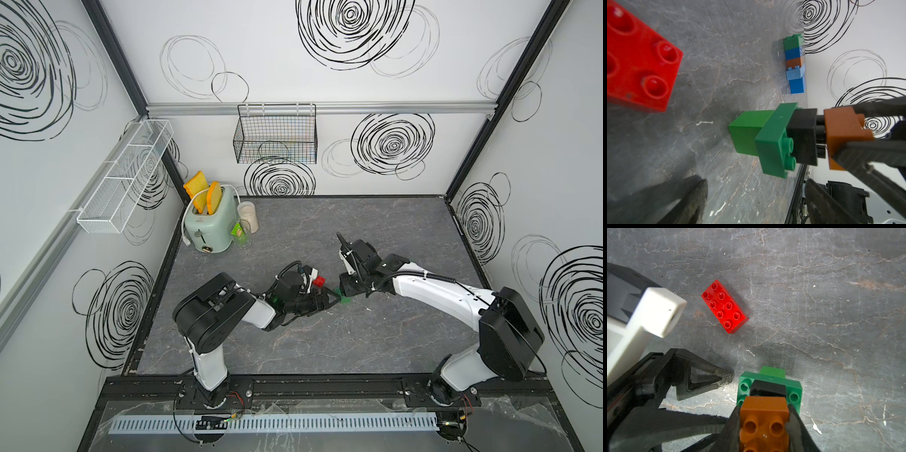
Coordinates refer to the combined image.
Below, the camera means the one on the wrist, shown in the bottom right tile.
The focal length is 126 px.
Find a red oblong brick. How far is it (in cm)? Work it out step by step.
Position in the image: (725, 306)
Opposite edges: (713, 314), (733, 299)
Apparent size = √((733 − 713)² + (314 − 299)²) = 25 px
Physical size ≈ 3.3 cm
Depth = focal length × physical size / apparent size = 126 × 3.3 / 25 = 16.6 cm
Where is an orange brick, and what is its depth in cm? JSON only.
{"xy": [764, 423], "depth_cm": 7.9}
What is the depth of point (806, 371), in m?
0.175
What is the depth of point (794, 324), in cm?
17.5
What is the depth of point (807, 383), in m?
0.175
